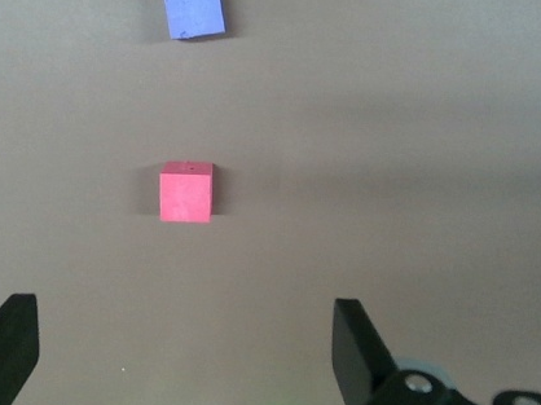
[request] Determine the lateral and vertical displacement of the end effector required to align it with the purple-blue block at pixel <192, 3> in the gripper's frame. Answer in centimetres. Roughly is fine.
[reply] Move the gripper 2 centimeters to the left and 18 centimeters up.
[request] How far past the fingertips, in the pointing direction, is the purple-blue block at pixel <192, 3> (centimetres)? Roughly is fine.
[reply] Around 41 centimeters to go.
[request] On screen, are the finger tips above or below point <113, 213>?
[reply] The finger tips appear below point <113, 213> in the camera image.
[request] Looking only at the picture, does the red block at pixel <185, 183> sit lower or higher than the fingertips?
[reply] The red block at pixel <185, 183> is higher in the picture.
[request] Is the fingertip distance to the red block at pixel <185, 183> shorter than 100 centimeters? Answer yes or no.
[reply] Yes
